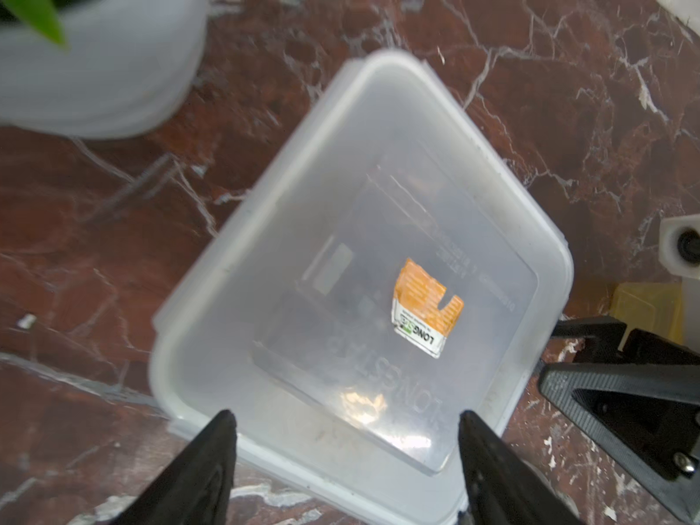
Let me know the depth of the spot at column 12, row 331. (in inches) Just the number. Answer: 5.8
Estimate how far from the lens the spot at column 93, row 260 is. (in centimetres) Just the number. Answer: 15.9
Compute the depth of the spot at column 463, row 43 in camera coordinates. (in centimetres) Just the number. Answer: 23.9
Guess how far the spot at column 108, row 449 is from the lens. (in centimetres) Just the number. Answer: 16.6
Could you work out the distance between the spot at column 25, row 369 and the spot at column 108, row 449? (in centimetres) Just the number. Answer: 5.8
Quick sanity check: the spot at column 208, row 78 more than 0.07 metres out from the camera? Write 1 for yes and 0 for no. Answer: 1
